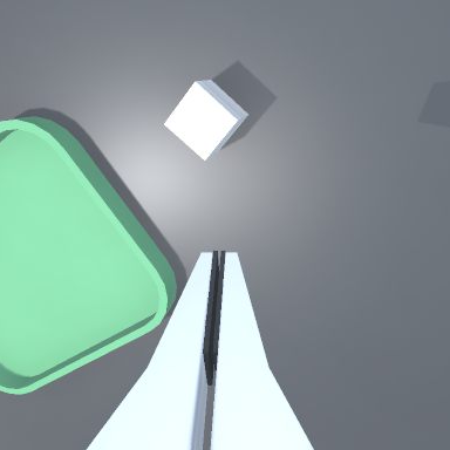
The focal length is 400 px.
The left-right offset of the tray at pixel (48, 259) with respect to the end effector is 15 centimeters left.
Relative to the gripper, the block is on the left.
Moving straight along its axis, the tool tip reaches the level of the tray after 12 centimeters.
